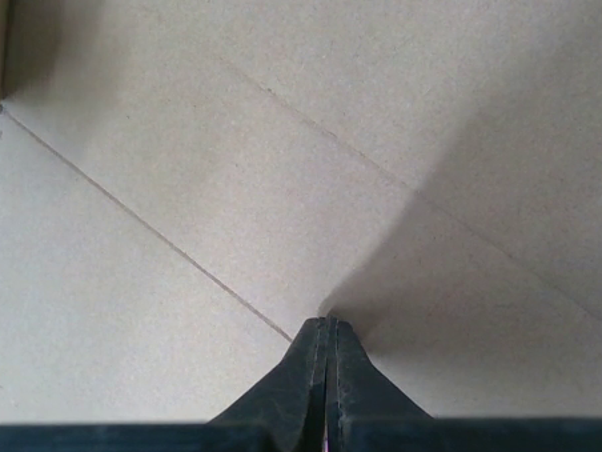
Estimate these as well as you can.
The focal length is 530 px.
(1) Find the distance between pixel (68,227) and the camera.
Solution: About 18.7 centimetres
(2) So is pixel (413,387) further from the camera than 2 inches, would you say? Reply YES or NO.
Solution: YES
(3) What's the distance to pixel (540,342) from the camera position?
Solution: About 11.6 centimetres
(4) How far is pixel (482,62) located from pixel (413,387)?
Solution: About 8.2 centimetres
